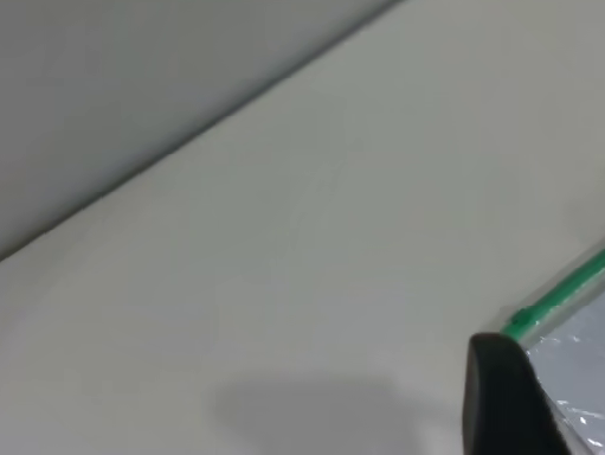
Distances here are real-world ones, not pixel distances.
What's the length of the vector from the spot at pixel (x=21, y=42) to the spot at pixel (x=66, y=77)? Around 3.8 centimeters
How far away from the viewer does the spot at pixel (x=21, y=42) sit? Around 33.7 centimeters
Give me the depth of the spot at pixel (x=66, y=77). Around 37.2 centimeters
From this vantage point, how far off is the spot at pixel (x=55, y=294)? Around 45.6 centimeters
Let me know whether the spot at pixel (x=509, y=444) is farther from the camera than 5 centimeters. Yes
Along the viewing direction, how far away is the spot at pixel (x=233, y=45)? Around 43.3 centimeters
